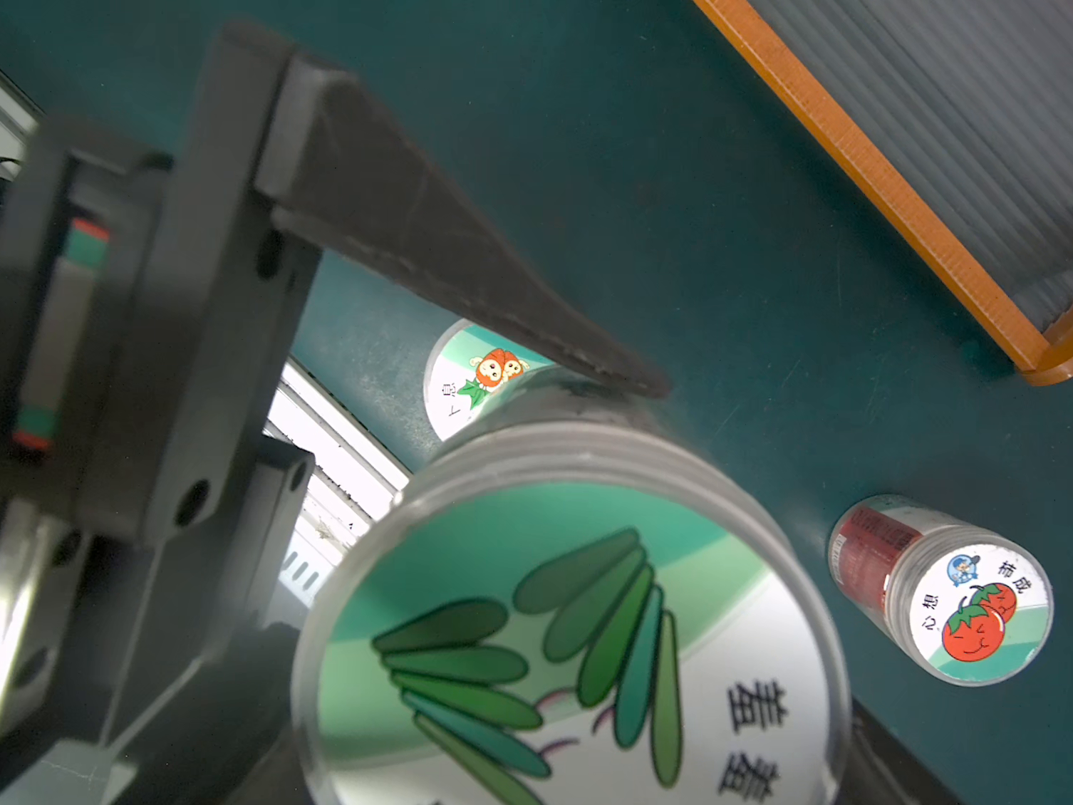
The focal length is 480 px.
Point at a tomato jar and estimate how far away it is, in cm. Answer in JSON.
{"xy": [949, 585], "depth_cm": 27.2}
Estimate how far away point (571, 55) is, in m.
0.339
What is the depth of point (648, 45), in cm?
33.6
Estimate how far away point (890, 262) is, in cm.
34.1
